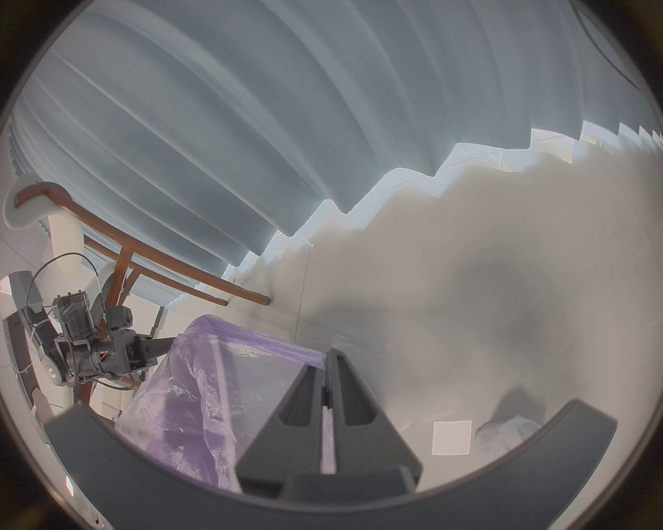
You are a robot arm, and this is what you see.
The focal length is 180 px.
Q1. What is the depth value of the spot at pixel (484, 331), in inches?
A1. 7.3 in

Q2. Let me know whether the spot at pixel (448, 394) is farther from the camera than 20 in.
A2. no

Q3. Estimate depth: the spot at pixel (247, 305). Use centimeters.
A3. 59.4 cm

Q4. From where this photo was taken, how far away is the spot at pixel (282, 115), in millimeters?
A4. 240 mm

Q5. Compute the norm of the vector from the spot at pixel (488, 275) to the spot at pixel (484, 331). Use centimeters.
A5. 7.9 cm

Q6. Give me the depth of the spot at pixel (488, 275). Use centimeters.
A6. 20.4 cm

